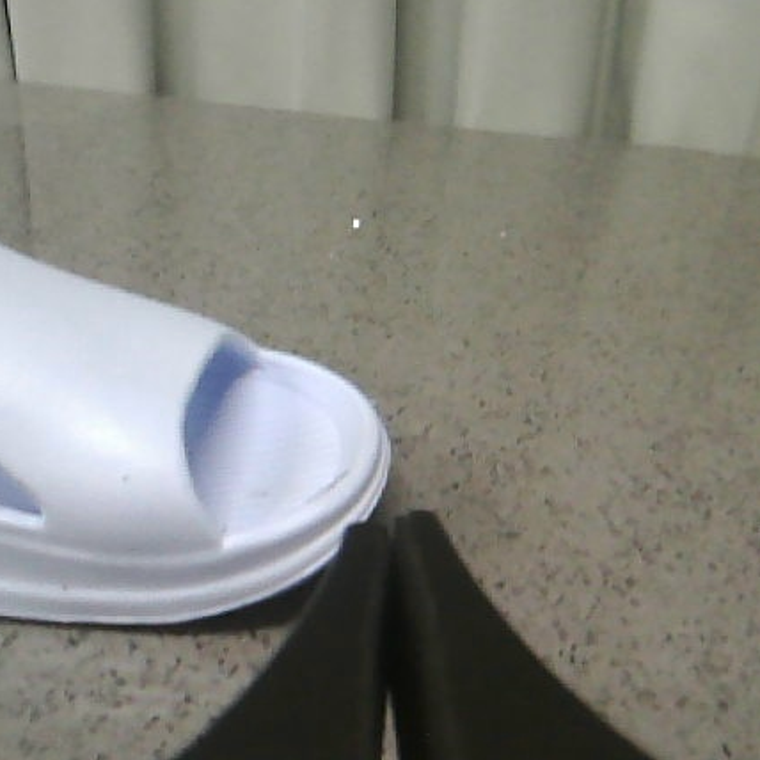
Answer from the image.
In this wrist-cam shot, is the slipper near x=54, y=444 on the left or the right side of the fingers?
left
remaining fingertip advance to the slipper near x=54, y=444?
6.9 centimetres
